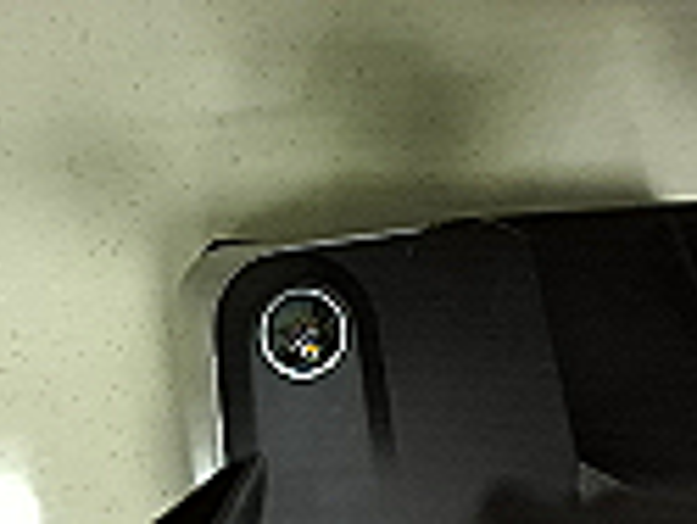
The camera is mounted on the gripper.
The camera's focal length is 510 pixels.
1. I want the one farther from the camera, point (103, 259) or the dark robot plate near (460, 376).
point (103, 259)
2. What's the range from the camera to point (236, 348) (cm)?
29.6 cm
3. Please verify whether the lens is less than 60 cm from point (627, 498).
yes
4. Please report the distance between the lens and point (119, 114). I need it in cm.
58.3 cm
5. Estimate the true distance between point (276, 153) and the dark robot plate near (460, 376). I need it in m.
0.393 m
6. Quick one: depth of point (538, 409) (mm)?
336 mm
